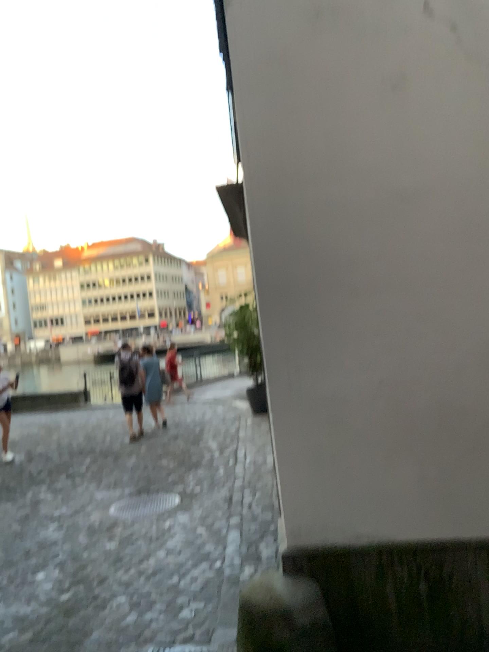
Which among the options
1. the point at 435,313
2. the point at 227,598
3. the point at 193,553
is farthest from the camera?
the point at 193,553

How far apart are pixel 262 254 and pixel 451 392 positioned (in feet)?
3.30

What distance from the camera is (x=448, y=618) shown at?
231cm

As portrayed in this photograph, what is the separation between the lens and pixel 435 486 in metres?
2.34

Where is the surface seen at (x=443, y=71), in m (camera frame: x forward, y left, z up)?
(2.30, -0.84, 1.04)

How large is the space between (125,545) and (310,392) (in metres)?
2.75

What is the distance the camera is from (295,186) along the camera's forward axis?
94.3 inches

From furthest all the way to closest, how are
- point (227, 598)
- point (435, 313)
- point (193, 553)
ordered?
point (193, 553) → point (227, 598) → point (435, 313)

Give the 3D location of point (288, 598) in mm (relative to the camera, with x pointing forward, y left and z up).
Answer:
(2211, -180, -1131)

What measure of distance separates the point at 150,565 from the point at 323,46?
353 centimetres

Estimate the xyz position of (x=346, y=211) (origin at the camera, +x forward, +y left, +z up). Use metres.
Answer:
(2.36, -0.45, 0.46)

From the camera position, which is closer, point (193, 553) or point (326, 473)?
point (326, 473)

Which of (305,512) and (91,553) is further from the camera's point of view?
(91,553)

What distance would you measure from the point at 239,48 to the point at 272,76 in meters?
0.19

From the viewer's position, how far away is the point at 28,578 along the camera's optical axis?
3797mm

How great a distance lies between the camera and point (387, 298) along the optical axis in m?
2.36

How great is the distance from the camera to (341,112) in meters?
2.36

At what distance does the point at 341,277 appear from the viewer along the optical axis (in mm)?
2379

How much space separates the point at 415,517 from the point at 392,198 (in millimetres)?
1371

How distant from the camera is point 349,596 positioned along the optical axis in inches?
93.3

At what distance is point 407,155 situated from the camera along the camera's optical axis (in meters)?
2.32

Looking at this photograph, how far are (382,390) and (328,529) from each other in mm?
661

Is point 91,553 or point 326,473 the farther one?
point 91,553
